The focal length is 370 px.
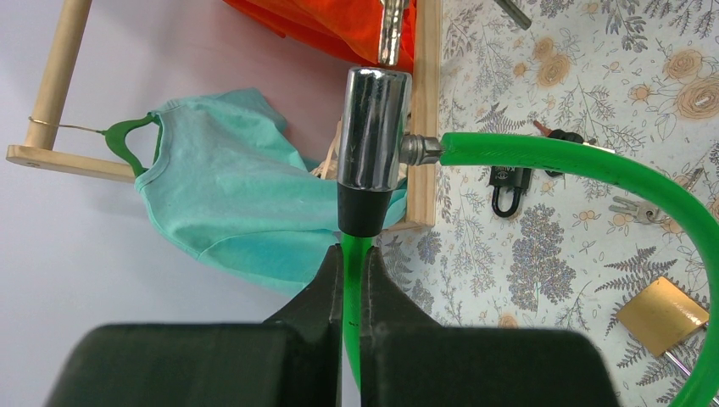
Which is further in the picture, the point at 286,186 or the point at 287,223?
the point at 286,186

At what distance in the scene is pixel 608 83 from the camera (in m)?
0.402

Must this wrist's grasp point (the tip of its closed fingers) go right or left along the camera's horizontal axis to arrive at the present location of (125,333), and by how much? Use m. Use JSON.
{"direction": "left", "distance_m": 0.020}

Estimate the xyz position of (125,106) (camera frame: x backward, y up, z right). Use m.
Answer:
(-0.665, 0.186, -0.433)

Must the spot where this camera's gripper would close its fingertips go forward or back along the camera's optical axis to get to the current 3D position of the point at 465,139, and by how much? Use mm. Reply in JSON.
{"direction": "back", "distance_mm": 19}

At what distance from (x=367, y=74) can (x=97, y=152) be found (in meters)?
0.680

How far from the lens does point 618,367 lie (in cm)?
34.8

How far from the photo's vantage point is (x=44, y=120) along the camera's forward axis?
0.464 metres

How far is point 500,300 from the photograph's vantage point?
18.79 inches

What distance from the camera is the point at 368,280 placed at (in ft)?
0.347

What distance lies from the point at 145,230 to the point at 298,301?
64.0 centimetres

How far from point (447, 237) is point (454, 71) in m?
0.294

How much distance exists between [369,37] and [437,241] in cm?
33.4

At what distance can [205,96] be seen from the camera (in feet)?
2.328

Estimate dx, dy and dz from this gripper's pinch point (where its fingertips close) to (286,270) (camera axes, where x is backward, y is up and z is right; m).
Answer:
(-0.316, -0.062, -0.093)

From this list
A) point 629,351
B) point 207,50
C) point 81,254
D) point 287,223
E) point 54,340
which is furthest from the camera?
point 207,50

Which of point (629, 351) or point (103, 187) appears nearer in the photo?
point (629, 351)

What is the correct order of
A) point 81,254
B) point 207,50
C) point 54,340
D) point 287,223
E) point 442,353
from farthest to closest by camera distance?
point 207,50 > point 81,254 > point 54,340 > point 287,223 > point 442,353

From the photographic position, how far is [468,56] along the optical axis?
0.616 m

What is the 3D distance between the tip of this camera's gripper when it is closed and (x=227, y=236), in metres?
0.323

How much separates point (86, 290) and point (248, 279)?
1.087 ft

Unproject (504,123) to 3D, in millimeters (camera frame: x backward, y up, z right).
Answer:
(-522, 121, 207)

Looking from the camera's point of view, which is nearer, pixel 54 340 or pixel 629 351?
pixel 629 351

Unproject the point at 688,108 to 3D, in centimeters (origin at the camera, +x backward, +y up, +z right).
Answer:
(-33.5, 9.1, 30.3)

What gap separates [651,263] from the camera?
1.111 feet

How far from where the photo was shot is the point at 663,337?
309mm

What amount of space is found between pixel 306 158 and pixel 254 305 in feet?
1.064
